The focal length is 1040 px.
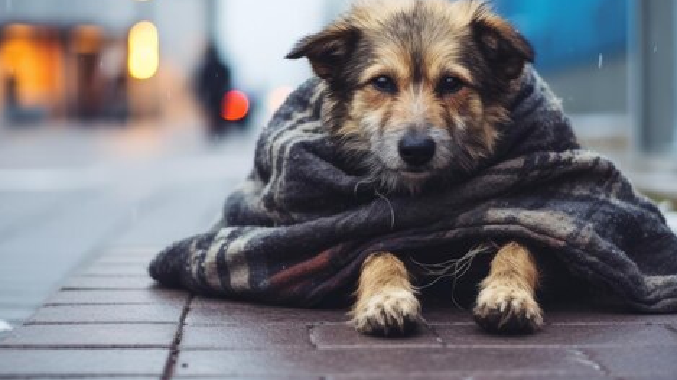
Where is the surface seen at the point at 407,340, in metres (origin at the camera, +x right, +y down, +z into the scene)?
(0.22, 0.47, 3.26)

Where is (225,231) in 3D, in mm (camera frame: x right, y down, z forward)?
(-452, 168, 4204)

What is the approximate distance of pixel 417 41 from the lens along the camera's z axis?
396cm

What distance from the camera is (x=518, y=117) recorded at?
3.92 meters

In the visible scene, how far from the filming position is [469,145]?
3.85 meters

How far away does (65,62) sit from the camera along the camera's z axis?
154ft

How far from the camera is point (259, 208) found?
4.18 meters

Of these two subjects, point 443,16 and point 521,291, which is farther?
point 443,16

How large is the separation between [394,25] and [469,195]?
2.51 ft

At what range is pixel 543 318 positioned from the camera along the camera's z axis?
11.6 feet

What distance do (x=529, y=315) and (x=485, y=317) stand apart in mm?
135

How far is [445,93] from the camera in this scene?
3.90 meters

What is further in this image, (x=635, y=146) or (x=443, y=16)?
(x=635, y=146)

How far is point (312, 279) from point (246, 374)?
1.03 meters

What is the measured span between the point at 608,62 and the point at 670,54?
29.8ft

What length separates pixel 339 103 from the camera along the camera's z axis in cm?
411

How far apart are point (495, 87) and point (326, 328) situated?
1208mm

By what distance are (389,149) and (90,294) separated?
1.31 m

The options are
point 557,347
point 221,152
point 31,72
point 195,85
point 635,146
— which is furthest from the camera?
point 31,72

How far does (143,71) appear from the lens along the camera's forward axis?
4767 cm

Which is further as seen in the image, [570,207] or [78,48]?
[78,48]

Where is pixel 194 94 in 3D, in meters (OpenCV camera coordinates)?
(-3.47, -2.29, 25.08)

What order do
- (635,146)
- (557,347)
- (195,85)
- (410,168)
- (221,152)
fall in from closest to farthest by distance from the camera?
1. (557,347)
2. (410,168)
3. (635,146)
4. (221,152)
5. (195,85)
